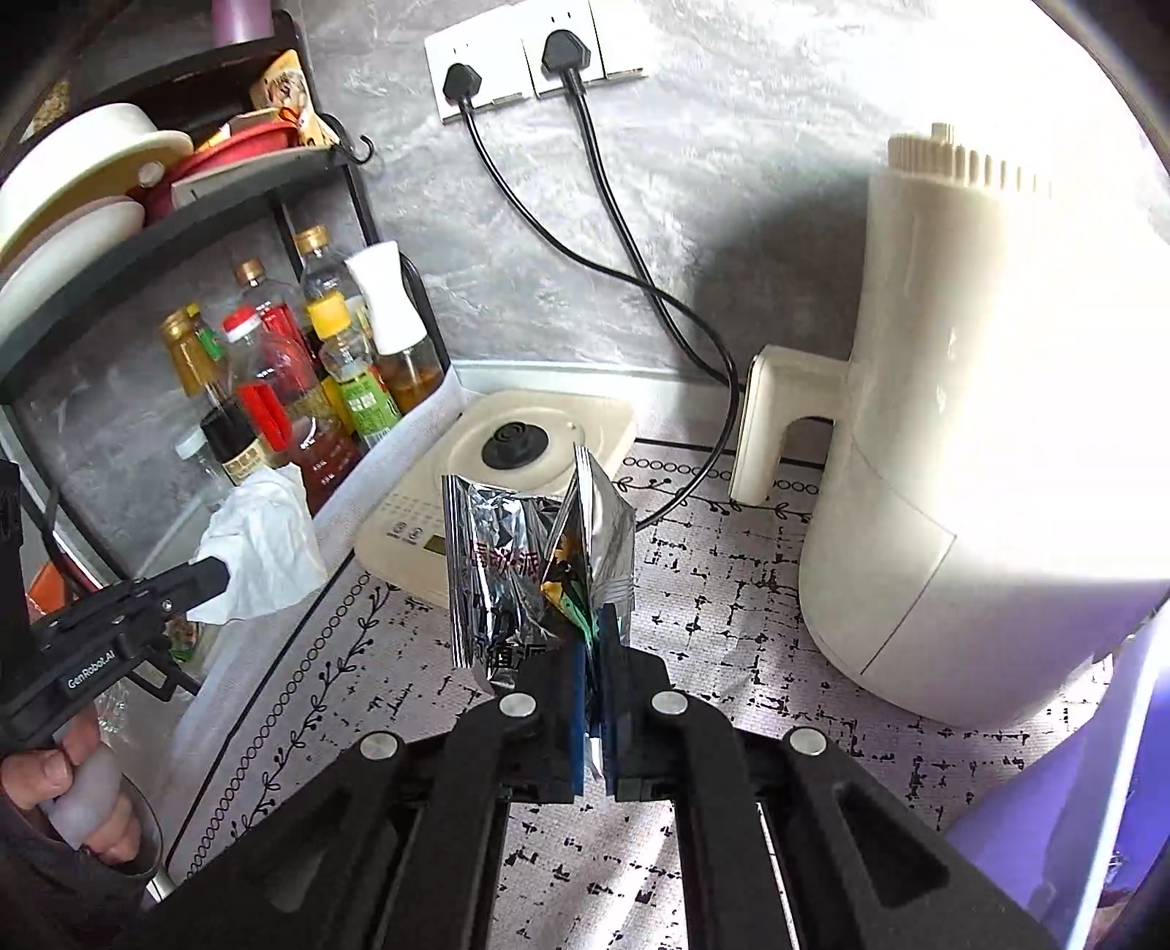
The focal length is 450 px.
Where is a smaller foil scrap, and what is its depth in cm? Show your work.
Position in the image: (534, 565)
Edge pixels: (449, 592), (632, 581)
Span in pixels = √((632 - 449)² + (592 - 581)²) = 183 px
Actual span ≈ 5.5 cm
Depth = focal length · actual span / span in pixels = 450 · 5.5 / 183 = 13.5 cm
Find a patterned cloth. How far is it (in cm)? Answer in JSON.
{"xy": [591, 872], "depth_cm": 16.5}
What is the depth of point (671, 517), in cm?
32.4
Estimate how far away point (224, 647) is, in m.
0.247
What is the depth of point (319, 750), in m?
0.225
